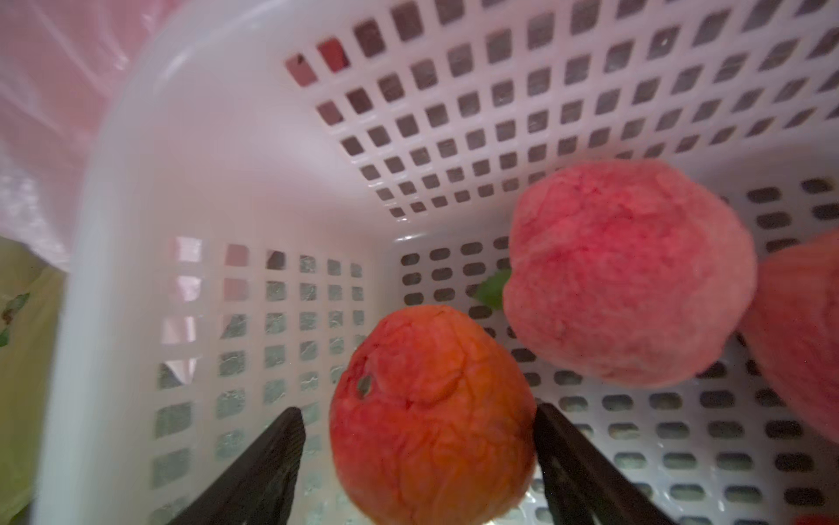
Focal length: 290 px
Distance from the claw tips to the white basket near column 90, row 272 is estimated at 0.099 meters.
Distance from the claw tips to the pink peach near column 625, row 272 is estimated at 0.073 meters.
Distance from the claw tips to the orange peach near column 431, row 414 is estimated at 0.018 meters.
